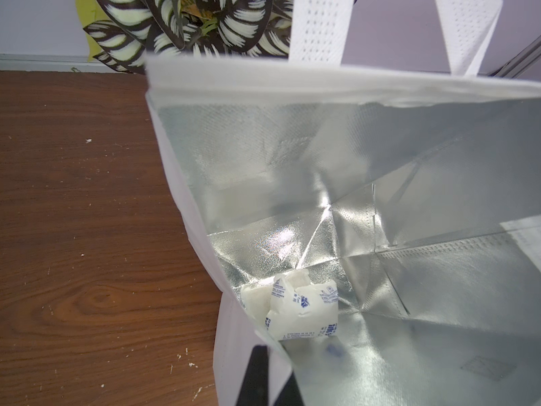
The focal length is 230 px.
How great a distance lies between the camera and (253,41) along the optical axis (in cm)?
18.7

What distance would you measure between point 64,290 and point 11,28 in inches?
16.03

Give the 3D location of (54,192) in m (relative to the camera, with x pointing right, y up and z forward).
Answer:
(-0.316, 0.015, 0.332)

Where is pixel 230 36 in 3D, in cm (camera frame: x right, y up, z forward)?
(-3.2, 12.4, 19.3)

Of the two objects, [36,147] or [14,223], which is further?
[36,147]

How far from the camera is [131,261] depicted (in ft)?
1.03

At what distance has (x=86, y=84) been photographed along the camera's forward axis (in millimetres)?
413

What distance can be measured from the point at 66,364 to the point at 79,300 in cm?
6.8

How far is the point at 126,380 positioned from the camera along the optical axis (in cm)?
26.1

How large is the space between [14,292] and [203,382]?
261 mm

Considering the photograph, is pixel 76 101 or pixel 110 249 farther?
pixel 76 101

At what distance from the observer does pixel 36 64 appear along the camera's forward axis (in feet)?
1.34

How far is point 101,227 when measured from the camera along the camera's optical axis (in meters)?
0.32

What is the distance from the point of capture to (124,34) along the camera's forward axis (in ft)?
0.59

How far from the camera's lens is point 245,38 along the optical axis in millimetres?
188

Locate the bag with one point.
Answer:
(260, 158)

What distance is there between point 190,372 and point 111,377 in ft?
0.30

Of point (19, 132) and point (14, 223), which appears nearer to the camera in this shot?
point (14, 223)
